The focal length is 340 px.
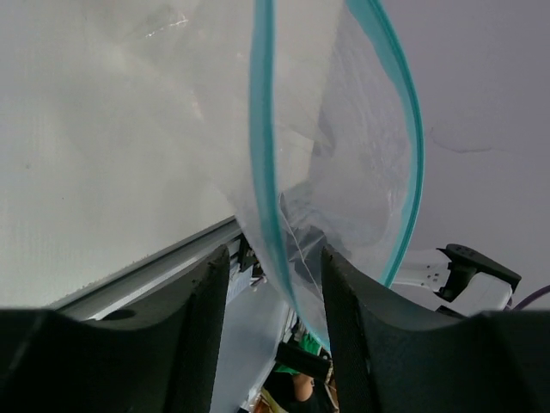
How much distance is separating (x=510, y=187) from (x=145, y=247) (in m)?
0.769

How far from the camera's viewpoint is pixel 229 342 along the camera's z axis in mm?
606

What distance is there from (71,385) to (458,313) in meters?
0.480

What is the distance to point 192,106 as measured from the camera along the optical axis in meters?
0.309

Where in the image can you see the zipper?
(262,129)

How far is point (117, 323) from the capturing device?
2.45 inches

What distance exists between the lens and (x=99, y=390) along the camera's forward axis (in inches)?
1.89

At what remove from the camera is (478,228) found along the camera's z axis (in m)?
0.771

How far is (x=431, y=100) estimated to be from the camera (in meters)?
0.750

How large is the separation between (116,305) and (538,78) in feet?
2.781

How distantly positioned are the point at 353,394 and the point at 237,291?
49.6 centimetres

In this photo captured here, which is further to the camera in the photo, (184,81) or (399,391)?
(184,81)

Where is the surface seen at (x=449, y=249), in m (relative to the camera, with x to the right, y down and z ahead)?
(0.245, 0.061, 0.467)

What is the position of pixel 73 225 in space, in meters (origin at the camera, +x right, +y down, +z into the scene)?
(-0.140, 0.014, 0.229)

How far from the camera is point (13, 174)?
7.18 inches

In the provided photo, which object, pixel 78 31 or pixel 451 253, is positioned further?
pixel 451 253

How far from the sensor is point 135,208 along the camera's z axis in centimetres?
28.4

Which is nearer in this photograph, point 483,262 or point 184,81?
point 184,81
